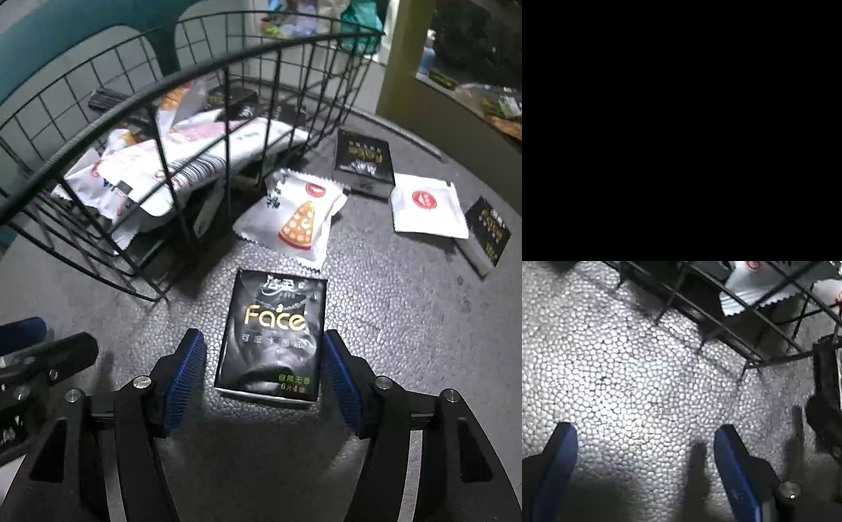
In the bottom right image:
The range from the camera to the spot at pixel (543, 422) is 13.4 centimetres.
From the viewpoint of this photo, the spot at pixel (557, 432) is 10.5 centimetres away.
In terms of distance to the camera, between the spot at pixel (544, 516) and the spot at pixel (581, 518) the larger belongs to the spot at pixel (581, 518).
The distance separating the spot at pixel (544, 516) and the spot at pixel (557, 432) is roughly 3.6 centimetres.
The range from the camera to the spot at pixel (593, 434) is 14.1 centimetres.
As the crow flies, the spot at pixel (663, 480) to the spot at pixel (543, 422) is 6.5 centimetres.
